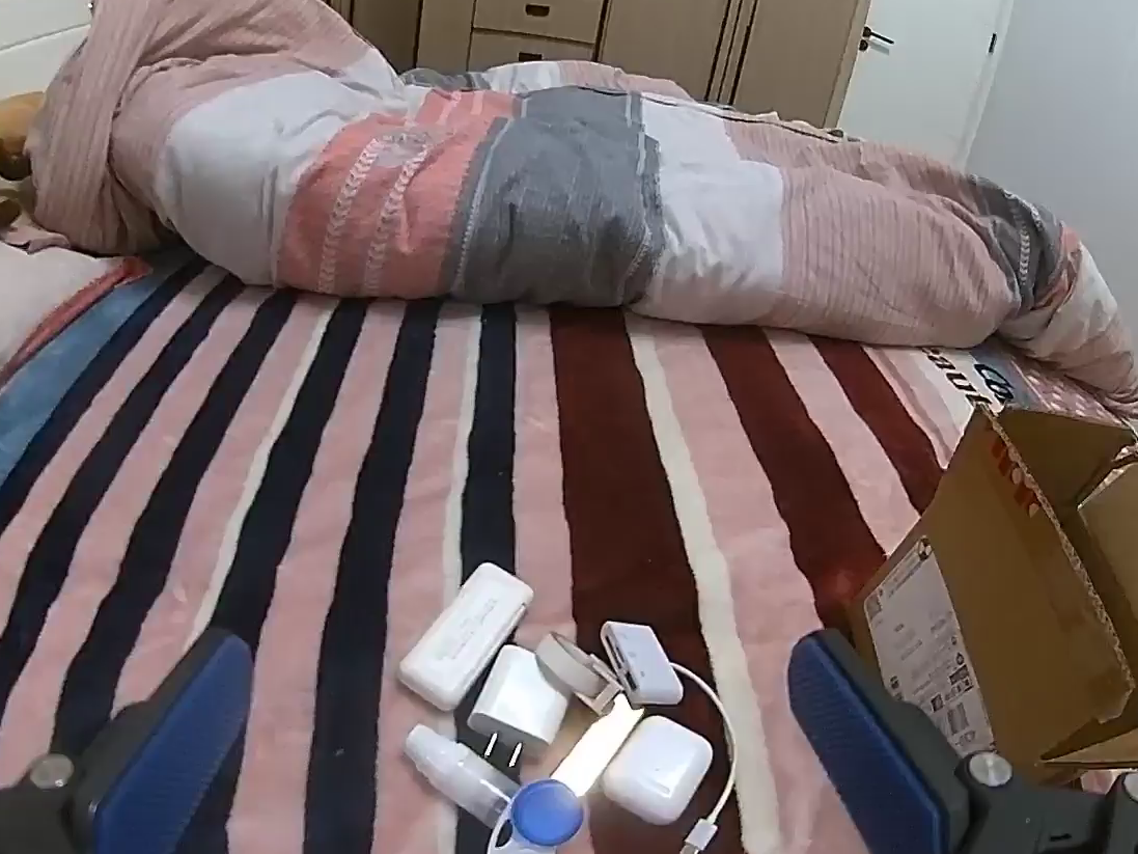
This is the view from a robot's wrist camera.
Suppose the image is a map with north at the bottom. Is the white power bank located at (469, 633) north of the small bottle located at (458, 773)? no
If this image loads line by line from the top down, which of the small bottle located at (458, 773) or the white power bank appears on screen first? the white power bank
